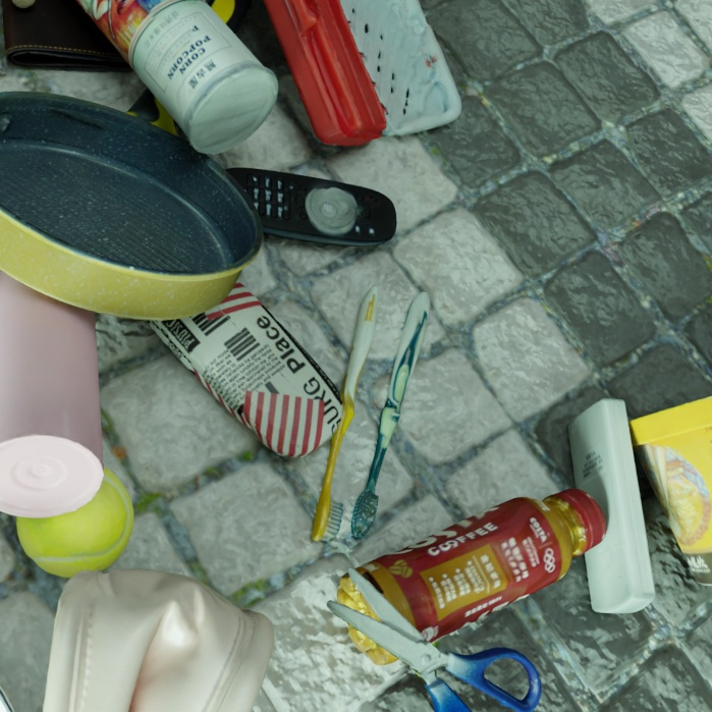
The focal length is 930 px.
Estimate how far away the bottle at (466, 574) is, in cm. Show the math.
Opposite edges: (389, 603), (602, 510)
Real size ≈ 14.3 cm
Size in the image = sqrt((602 - 389)^2 + (603 - 510)^2) = 232 px
Distance from the camera = focal length * real size / size in the image = 930 * 14.3 / 232 = 57.3 cm
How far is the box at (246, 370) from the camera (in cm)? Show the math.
Opposite edges: (200, 313), (323, 444)
Real size ≈ 11.7 cm
Size in the image = sqrt((323 - 200)^2 + (444 - 313)^2) = 180 px
Distance from the camera = focal length * real size / size in the image = 930 * 11.7 / 180 = 60.5 cm
